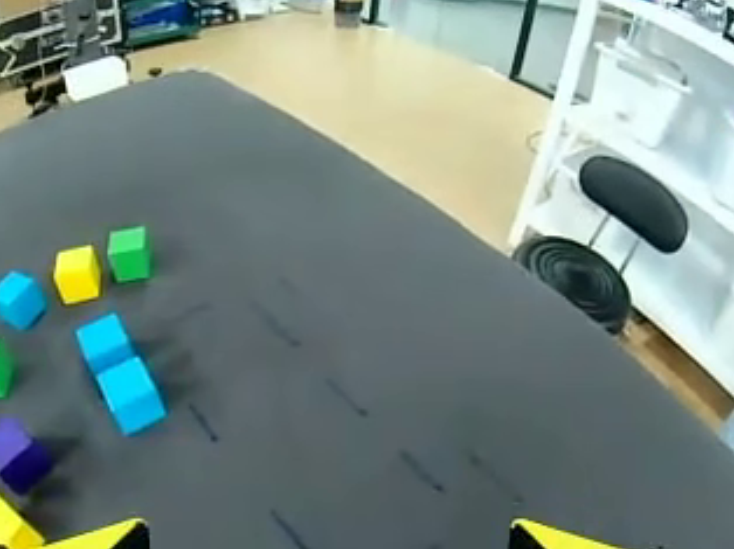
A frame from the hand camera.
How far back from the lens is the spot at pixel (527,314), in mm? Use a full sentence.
In camera coordinates, the spot at pixel (527,314) has a depth of 388 mm.
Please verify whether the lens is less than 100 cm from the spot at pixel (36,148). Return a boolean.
true
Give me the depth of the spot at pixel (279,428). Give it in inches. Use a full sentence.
The spot at pixel (279,428) appears at a camera distance of 11.2 in.
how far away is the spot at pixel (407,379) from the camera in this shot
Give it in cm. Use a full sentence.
In this image, the depth of the spot at pixel (407,379) is roughly 32.4 cm.
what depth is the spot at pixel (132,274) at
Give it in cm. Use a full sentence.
In this image, the depth of the spot at pixel (132,274) is roughly 36.1 cm.
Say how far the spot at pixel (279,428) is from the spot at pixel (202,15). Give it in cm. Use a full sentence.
In the real scene, the spot at pixel (279,428) and the spot at pixel (202,15) are separated by 435.8 cm, point to point.
